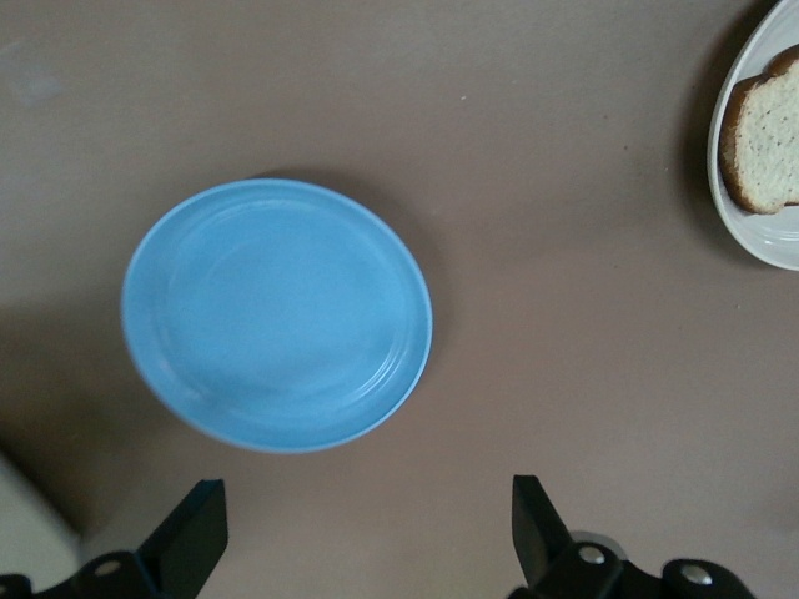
The blue plate at (276,312) sits, compared with the slice at (764,145), to the left in the photo.
In this shot, the vertical image direction of the blue plate at (276,312) with respect to the slice at (764,145) is down.
